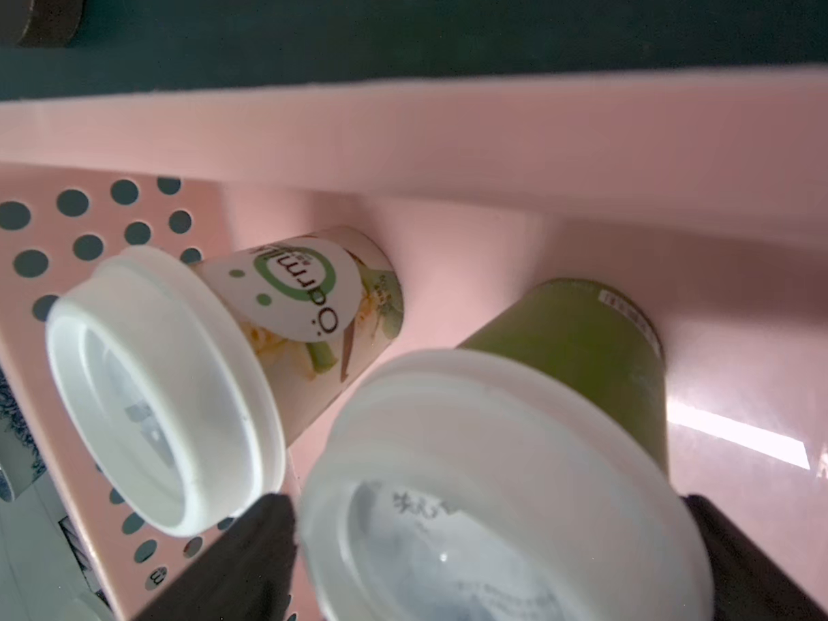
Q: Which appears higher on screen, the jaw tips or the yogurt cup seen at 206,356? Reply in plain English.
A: In the photo, the yogurt cup seen at 206,356 appears higher than the jaw tips.
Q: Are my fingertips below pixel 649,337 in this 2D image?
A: Yes.
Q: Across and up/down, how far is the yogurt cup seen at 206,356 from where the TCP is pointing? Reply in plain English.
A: 5.8 centimeters to the left and 2.7 centimeters up, roughly.
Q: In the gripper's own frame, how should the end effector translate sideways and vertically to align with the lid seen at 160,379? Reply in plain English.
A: The in-plane displacement from the gripper axis to the lid seen at 160,379 amounts to 6.6 centimeters to the left and 2.5 centimeters up.
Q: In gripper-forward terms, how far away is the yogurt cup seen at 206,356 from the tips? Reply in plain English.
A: Roughly 1.7 centimeters.
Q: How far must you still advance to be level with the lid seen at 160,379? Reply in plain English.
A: Around 1.2 centimeters to go.
